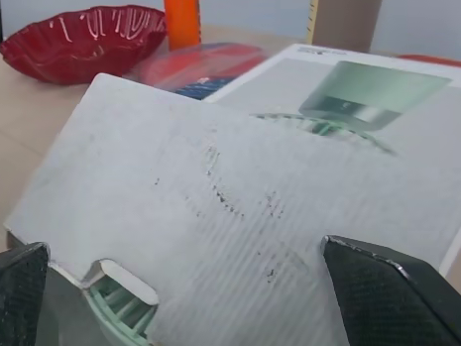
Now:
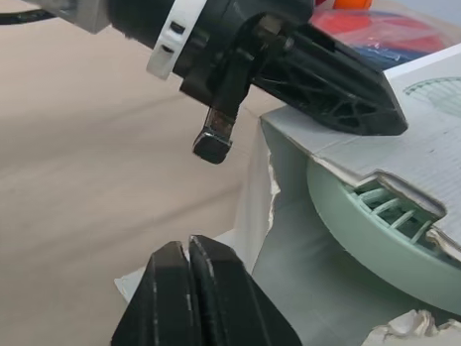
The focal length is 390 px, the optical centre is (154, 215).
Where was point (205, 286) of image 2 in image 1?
on the gripper
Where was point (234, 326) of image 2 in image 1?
on the gripper
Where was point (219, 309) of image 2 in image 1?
on the gripper
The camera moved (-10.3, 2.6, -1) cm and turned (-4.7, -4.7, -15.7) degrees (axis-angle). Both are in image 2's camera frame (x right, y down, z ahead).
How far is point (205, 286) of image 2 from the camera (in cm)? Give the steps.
Match in image 1: it moves with the camera, so can't triangulate
Depth ≈ 7.2 cm
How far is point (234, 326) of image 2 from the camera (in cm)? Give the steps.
Match in image 1: it moves with the camera, so can't triangulate
Depth ≈ 6.2 cm
